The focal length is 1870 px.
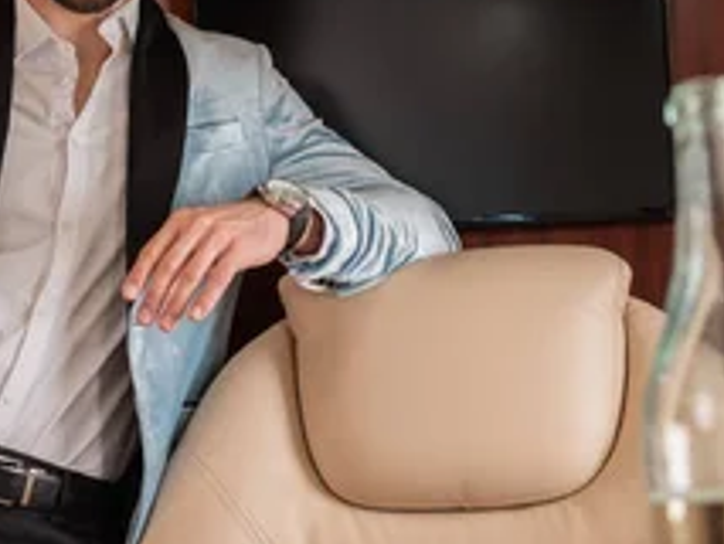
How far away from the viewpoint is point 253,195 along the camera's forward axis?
2245 millimetres

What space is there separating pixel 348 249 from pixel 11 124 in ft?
1.99

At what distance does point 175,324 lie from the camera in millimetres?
2169

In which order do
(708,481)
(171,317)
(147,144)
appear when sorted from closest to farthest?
(708,481), (171,317), (147,144)

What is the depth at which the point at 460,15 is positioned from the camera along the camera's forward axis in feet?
9.24

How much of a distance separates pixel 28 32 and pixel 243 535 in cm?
87

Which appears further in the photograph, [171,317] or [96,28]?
[96,28]

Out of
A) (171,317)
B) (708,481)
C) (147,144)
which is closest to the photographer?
(708,481)

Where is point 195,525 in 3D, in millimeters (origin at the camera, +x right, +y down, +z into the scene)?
(-183, 277, 2047)

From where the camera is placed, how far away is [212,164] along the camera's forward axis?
2.47 metres

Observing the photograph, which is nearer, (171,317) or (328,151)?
(171,317)

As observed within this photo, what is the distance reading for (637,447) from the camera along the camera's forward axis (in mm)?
2044

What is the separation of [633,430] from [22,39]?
1.04 metres

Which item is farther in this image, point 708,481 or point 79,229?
point 79,229

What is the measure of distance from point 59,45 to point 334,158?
1.35ft

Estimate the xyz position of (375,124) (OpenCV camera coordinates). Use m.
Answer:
(0.02, -0.22, 2.82)

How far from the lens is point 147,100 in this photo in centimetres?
247

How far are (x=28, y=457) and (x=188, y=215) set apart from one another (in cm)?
49

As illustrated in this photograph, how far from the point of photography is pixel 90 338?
2.42 metres

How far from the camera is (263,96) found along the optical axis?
258 cm

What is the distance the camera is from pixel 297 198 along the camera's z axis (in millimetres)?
2142

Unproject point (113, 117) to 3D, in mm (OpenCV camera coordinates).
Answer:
(-335, -208, 2503)

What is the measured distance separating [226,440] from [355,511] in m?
0.17
